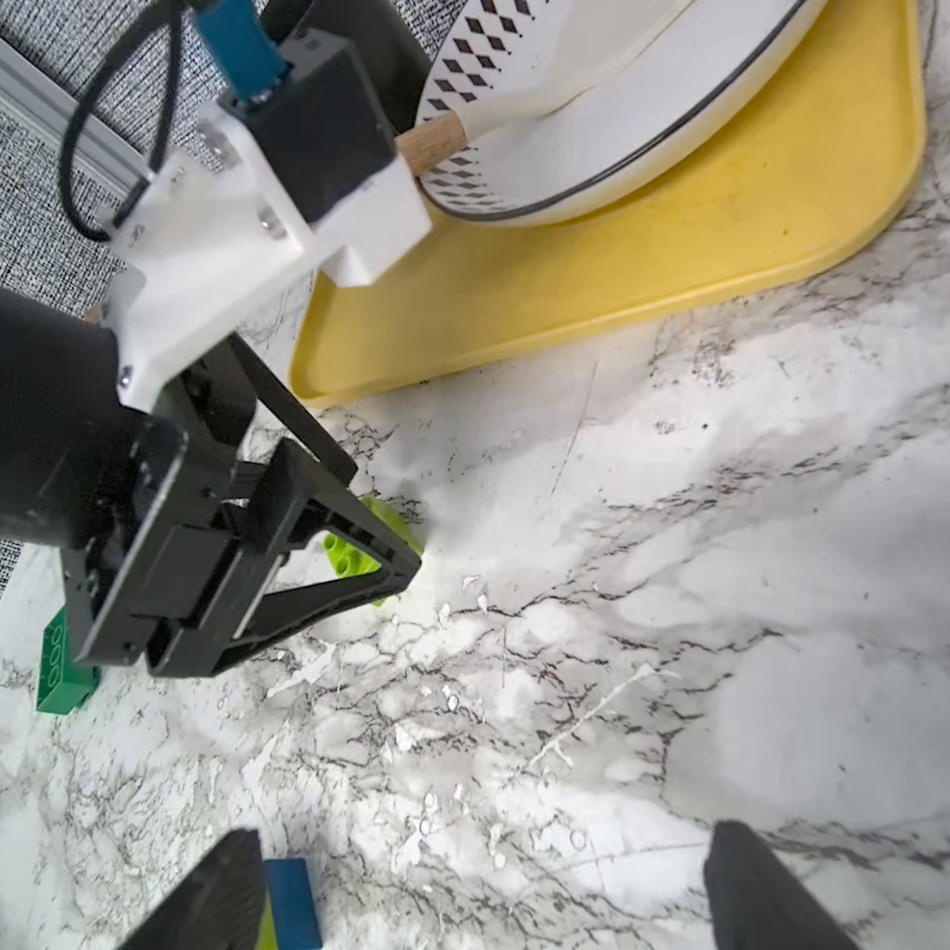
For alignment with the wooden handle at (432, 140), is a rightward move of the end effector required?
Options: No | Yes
No
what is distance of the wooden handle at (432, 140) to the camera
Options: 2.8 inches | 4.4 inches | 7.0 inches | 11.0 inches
11.0 inches
